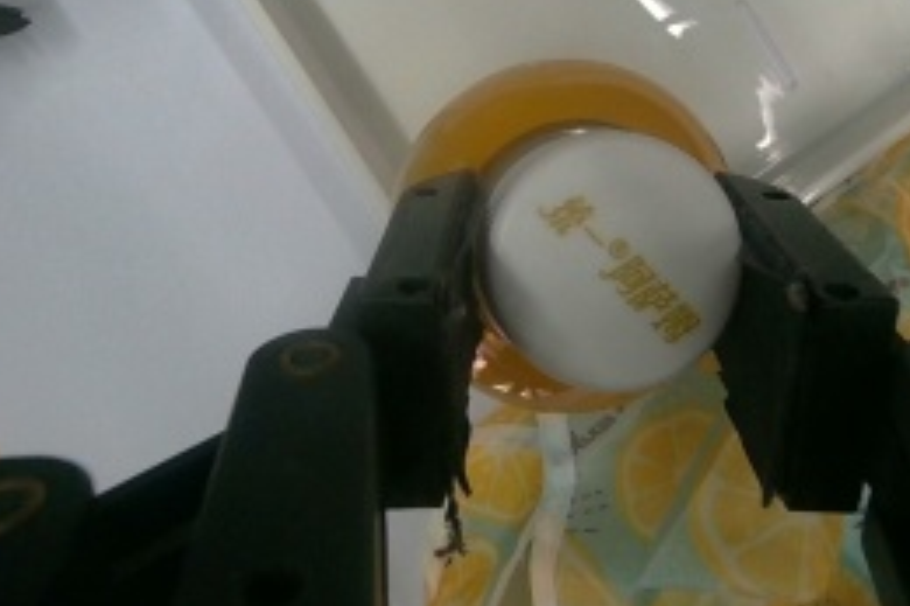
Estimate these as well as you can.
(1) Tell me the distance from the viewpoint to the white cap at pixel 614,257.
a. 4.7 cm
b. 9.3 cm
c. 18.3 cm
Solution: b. 9.3 cm
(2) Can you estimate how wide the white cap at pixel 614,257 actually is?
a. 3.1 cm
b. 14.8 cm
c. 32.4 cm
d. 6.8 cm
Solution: a. 3.1 cm
